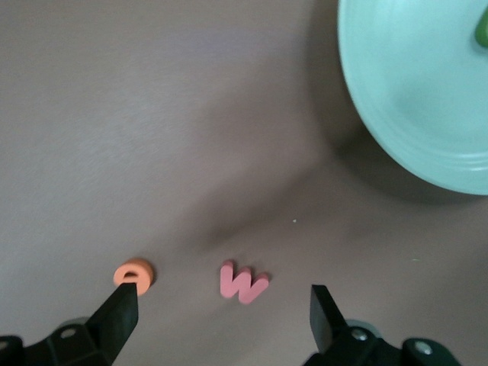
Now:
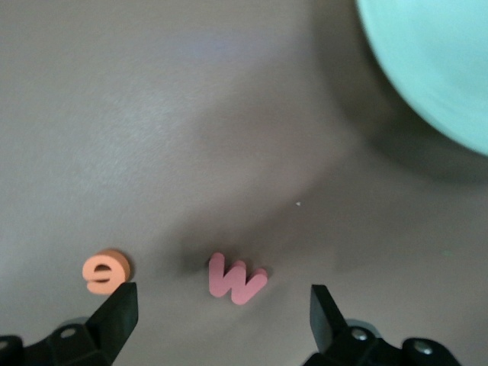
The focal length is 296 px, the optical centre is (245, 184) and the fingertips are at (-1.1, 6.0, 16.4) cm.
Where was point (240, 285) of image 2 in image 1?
[246, 287]
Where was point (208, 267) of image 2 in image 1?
[220, 272]
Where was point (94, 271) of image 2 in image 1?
[123, 277]
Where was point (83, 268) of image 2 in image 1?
[114, 275]
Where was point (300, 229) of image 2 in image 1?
[295, 241]
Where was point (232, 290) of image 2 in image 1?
[239, 292]
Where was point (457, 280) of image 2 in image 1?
[424, 284]
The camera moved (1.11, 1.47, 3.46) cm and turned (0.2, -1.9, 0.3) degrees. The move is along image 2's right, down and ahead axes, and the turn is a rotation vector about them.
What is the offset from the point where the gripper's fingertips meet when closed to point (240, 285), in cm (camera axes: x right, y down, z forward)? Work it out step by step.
Same point in image 1: (246, 287)
Lens distortion: small
Corrected for the turn = (246, 287) rotated by (-0.2, 1.9, -0.3) degrees = (256, 288)
Shift in x = 256 − 240 = 16 px
Pixels from centre = 256 − 245 = 11 px
Depth = (focal length × move right − pixels from centre × move ahead) / shift = (296 × 1.11 − 11 × 3.46) / 16 = (328.56 − 38.06) / 16 = 290.5 / 16 = 18.2 cm
Right of the camera = (x − centre x) × depth / focal length = (240 − 245) × 18.2 / 296 = -0.3 cm
Down from the camera = (y − centre y) × depth / focal length = (285 − 184) × 18.2 / 296 = 6.2 cm
Offset = (right, down, depth) − fingertips = (-0.3, 6.2, 18.2) − (-1.1, 6.0, 16.4) = (0.8, 0.2, 1.8) cm
Is that point where the fingertips would close? no
